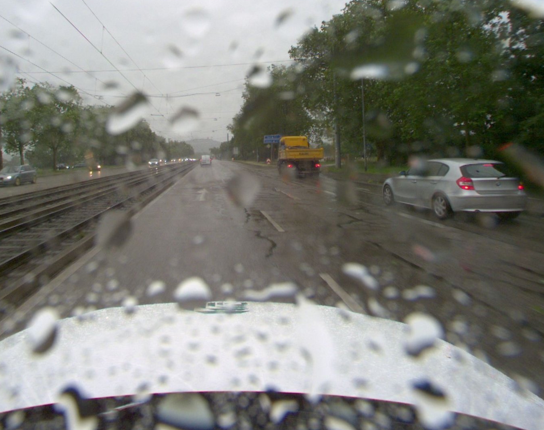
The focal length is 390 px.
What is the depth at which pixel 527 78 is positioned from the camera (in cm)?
2215

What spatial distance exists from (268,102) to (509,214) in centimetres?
5447

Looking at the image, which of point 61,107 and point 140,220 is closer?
point 140,220

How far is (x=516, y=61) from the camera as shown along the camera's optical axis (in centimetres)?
2120

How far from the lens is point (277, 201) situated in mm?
13442

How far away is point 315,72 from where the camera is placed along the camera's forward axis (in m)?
43.1

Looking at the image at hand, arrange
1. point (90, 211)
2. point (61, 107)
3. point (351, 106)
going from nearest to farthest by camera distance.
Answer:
point (90, 211) → point (351, 106) → point (61, 107)

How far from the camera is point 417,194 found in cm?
1083

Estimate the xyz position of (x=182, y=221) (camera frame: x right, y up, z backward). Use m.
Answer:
(-2.21, -0.15, -9.36)

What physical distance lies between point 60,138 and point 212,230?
5771 centimetres

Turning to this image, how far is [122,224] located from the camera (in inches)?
339

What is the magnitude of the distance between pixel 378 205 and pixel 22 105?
45.4 meters

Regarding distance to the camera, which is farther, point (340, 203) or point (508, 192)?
point (340, 203)

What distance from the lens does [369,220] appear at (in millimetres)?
9630

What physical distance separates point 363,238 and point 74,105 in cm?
6093

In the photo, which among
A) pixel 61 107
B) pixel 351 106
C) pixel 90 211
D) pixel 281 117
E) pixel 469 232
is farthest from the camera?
pixel 281 117

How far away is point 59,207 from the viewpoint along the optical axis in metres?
12.7

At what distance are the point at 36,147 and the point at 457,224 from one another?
172ft

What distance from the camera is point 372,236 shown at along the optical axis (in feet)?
25.6

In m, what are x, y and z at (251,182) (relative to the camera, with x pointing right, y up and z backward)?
(-1.35, 1.90, -22.84)

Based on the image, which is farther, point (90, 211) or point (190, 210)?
point (90, 211)

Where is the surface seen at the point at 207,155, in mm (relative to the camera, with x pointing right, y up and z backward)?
(-10124, 9037, -58880)

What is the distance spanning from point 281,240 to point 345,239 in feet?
3.81
